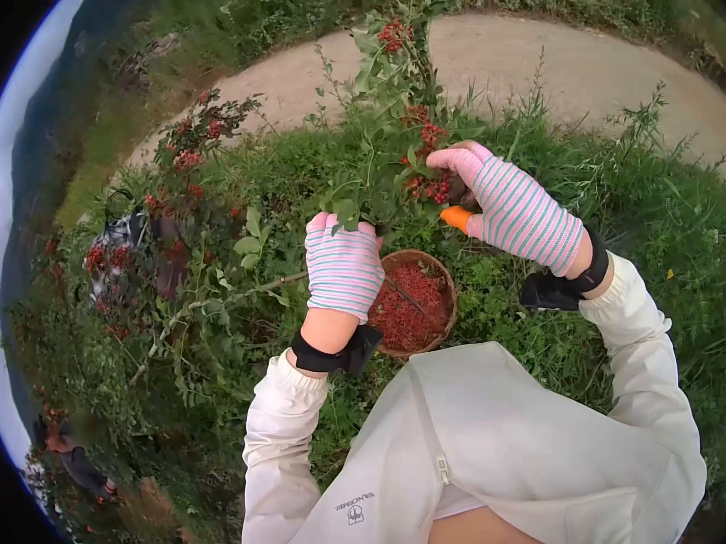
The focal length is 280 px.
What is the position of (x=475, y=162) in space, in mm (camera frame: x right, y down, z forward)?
(90, -90, 200)

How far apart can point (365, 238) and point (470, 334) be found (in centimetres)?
106.3

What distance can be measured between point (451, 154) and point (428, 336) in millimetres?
1053

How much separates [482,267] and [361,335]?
884 mm

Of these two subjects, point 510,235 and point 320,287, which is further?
point 320,287

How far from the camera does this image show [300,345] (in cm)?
29.8

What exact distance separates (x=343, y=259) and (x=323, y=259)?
0.023 m

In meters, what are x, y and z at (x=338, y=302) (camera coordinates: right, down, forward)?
(-0.026, 0.032, 0.293)

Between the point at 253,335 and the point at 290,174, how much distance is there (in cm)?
85.6

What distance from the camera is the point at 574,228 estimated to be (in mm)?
186

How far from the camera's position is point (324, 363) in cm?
29.2

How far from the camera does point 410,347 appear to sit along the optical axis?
1180 mm

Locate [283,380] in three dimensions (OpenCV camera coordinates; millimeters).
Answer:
(-91, 121, 289)

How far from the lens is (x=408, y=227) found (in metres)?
1.142

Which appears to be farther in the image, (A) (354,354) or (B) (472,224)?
(A) (354,354)

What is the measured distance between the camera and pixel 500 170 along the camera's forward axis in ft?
0.643

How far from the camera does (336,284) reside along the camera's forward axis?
0.290 m

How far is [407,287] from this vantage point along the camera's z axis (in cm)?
119.4

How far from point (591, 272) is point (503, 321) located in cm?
99.3

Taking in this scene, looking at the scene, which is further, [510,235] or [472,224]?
[472,224]

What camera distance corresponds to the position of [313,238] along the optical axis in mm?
300
